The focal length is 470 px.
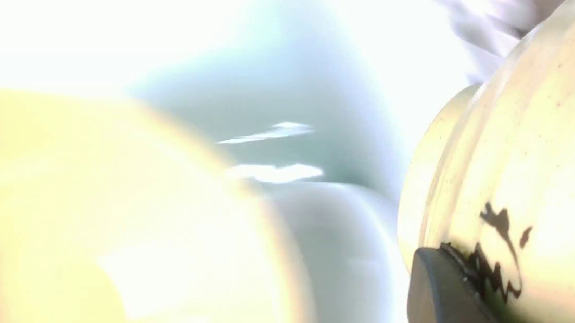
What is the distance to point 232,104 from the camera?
15.60 inches

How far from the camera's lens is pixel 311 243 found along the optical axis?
355 mm

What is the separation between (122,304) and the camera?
0.255 meters

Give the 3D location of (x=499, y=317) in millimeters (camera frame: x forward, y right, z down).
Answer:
(92, 41, 31)

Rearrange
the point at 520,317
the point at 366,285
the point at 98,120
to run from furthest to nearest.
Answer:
the point at 366,285 → the point at 98,120 → the point at 520,317

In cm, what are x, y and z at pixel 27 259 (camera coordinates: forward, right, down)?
(24.8, -13.8, 5.2)

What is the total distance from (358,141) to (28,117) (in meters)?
0.246

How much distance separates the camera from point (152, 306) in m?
0.254

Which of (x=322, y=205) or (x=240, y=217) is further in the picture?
(x=322, y=205)

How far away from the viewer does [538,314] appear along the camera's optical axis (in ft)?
0.279

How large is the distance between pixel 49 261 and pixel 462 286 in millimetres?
225

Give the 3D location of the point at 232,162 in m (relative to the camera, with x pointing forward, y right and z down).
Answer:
(0.386, -0.045, 0.001)

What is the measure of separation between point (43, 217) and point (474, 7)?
373mm

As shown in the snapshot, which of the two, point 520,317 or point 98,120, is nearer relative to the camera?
point 520,317

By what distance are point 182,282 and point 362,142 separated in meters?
0.197

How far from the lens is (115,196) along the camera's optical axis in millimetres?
247

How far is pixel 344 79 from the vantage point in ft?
1.307

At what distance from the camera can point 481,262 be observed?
103 millimetres

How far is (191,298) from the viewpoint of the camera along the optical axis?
0.823 ft

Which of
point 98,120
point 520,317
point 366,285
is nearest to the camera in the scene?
point 520,317

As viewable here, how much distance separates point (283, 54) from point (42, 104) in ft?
0.759

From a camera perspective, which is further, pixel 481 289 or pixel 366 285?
pixel 366 285
